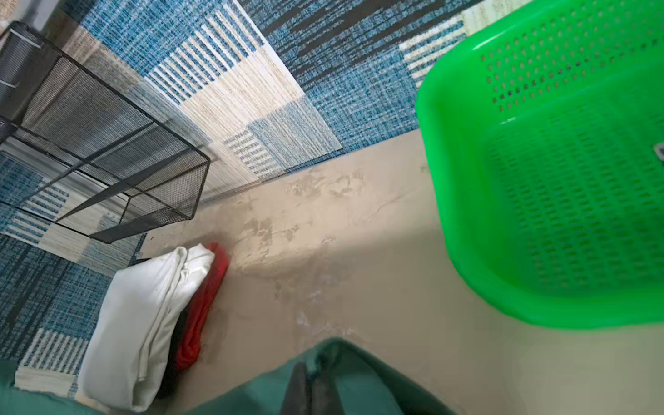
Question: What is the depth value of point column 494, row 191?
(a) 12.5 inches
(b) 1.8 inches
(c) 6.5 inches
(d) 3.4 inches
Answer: a

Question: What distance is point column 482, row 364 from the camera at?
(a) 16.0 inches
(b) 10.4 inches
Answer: b

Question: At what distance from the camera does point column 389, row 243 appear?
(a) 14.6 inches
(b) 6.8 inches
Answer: a

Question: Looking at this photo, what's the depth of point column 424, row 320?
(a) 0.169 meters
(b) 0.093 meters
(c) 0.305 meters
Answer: c

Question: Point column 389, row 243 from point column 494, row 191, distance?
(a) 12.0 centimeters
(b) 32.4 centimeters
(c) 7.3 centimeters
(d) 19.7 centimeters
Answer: a

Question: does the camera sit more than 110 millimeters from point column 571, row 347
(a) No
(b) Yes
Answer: b

